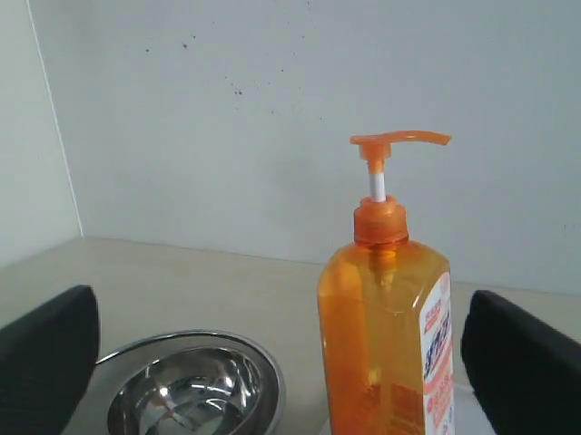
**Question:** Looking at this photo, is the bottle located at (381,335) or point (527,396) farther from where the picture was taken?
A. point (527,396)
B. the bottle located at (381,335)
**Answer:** B. the bottle located at (381,335)

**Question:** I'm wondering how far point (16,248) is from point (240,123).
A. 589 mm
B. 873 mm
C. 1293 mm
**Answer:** A. 589 mm

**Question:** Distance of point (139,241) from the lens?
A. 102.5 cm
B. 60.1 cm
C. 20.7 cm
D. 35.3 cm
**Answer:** A. 102.5 cm

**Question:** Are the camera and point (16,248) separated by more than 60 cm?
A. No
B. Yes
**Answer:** B. Yes

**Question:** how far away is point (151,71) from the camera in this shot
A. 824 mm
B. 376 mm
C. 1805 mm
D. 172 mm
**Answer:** A. 824 mm

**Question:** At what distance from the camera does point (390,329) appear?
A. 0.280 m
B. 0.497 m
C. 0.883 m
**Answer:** A. 0.280 m

